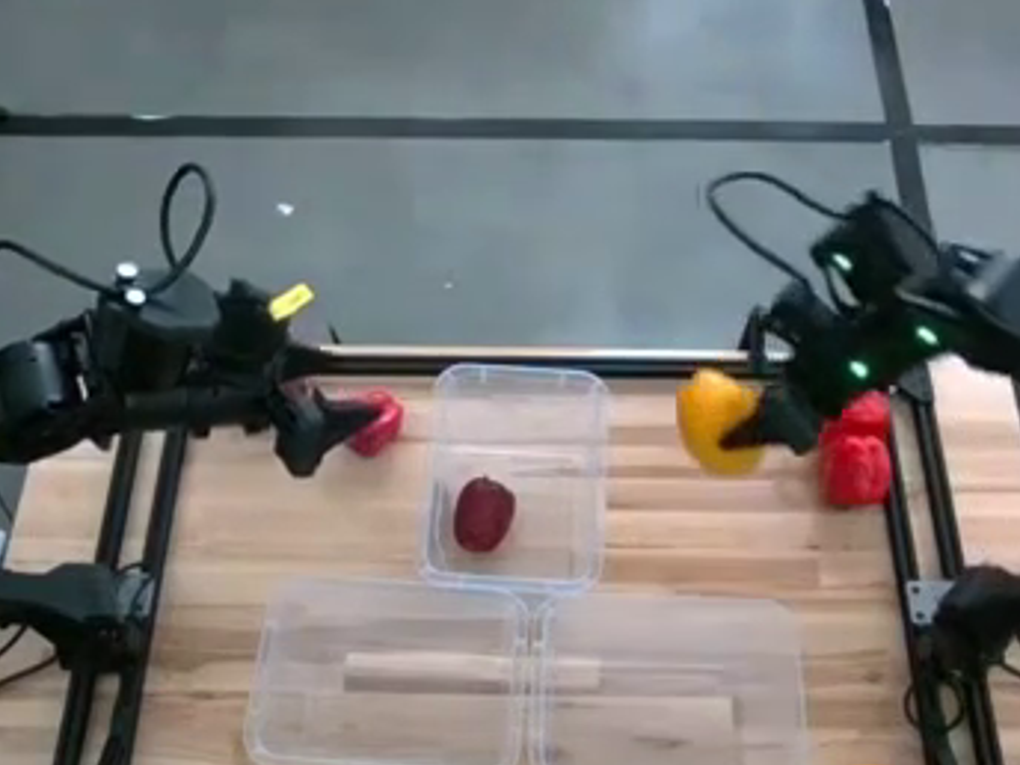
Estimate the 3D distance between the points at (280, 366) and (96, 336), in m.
0.186
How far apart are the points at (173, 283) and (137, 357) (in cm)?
5.6
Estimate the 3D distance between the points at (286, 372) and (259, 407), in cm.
9.2
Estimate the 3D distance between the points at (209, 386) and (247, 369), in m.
0.031
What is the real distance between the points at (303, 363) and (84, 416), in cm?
21.9
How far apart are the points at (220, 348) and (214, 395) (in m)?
0.037
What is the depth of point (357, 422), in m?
0.773
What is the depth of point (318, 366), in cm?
83.2
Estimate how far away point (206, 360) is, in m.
0.718
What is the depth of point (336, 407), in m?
0.747
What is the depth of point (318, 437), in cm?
70.4
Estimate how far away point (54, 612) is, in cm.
88.7
